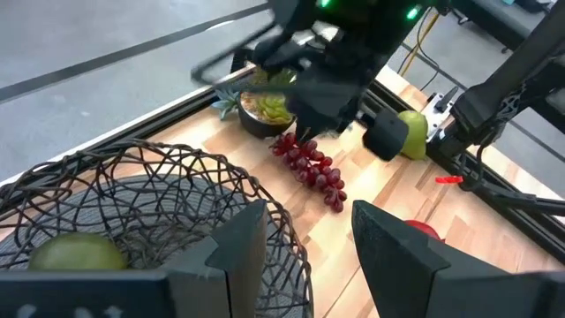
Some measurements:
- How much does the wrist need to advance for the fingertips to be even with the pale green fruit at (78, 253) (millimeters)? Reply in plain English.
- Along where the gripper points, the separation between its tips and the pale green fruit at (78, 253) is 126 millimetres.
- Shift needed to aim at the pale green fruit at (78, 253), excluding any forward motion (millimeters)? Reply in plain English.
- To aim the arm at the pale green fruit at (78, 253), jog it 208 millimetres left and 118 millimetres down.
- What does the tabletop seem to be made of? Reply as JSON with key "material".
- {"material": "wood"}
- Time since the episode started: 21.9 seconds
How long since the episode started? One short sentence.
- It has been 21.9 seconds since the episode started.
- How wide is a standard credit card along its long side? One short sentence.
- A standard credit card is about 85.6 mm along its long side.
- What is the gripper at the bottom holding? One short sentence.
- The gripper isn't holding anything.
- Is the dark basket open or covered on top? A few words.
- Open on top
